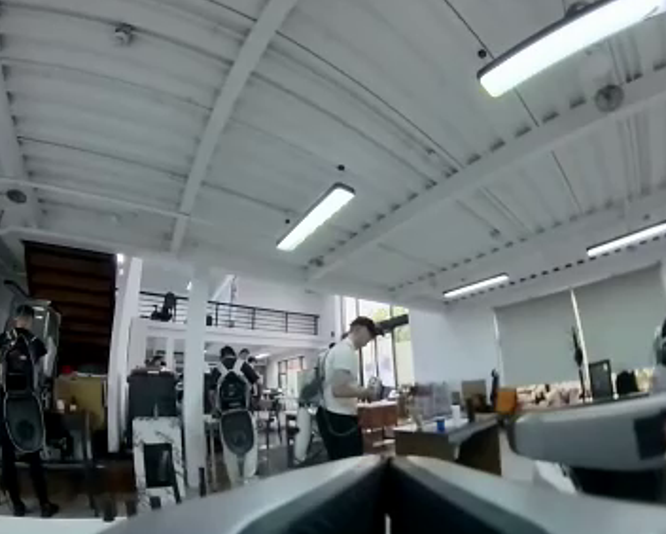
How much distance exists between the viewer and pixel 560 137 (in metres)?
1.59

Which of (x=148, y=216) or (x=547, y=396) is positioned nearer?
(x=148, y=216)

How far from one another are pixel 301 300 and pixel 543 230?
422.1 cm

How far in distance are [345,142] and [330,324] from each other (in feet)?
12.29

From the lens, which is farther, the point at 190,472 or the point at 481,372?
the point at 481,372

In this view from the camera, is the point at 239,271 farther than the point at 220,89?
Yes

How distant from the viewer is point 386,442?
149.41 inches

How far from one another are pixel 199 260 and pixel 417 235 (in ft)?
8.64

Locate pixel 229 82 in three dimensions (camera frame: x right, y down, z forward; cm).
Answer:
(-60.6, -105.7, 152.5)

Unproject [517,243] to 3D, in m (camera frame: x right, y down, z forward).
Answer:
(2.495, -0.394, 3.439)

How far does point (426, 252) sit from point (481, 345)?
2.15 metres

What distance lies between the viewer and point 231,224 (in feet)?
10.18

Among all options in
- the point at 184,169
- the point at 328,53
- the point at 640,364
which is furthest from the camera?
the point at 640,364

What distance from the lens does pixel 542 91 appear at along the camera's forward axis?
59.01 inches

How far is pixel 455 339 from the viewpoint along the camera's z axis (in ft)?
15.86

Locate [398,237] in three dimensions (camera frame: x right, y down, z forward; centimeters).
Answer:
(78.8, -37.0, 344.4)

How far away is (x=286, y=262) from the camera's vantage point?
4.09 m

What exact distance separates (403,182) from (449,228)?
1.03m

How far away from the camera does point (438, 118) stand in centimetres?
185.8

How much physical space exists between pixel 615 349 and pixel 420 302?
11.628ft

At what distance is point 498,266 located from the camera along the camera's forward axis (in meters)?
3.79

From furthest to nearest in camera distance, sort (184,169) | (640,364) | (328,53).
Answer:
(640,364) > (184,169) > (328,53)

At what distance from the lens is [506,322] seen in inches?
177.90
